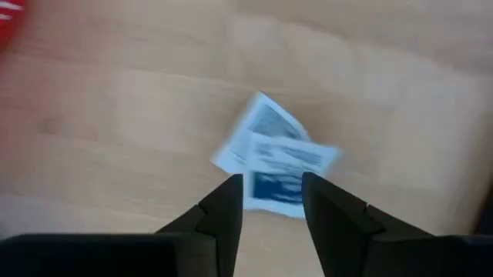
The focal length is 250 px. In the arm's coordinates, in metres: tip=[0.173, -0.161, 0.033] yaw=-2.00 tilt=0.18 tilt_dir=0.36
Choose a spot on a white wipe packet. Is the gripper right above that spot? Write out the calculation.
White wipe packet: at (283, 157)
Where the gripper would land: (273, 163)
Gap right in the picture ≈ 0.005 m
Gap up in the picture ≈ 0.002 m
Picture right, in the arm's axes = (cos(yaw), sin(yaw)) = (cos(-2.00), sin(-2.00)) = (-0.416, -0.909)
Picture up, in the arm's axes = (-sin(yaw), cos(yaw)) = (0.909, -0.416)
Move = gap right × picture right + gap up × picture up = 0.005 × (-0.416, -0.909) + 0.002 × (0.909, -0.416) = (0.000, -0.005) m
Target = tip + move = (0.173, -0.161) + (0.000, -0.005) = (0.173, -0.166) m
Distance to move = √(0.000² + (-0.005)²) = 0.005 m
Lined up (within 0.02 m)? 0.005 < 0.02, so yes
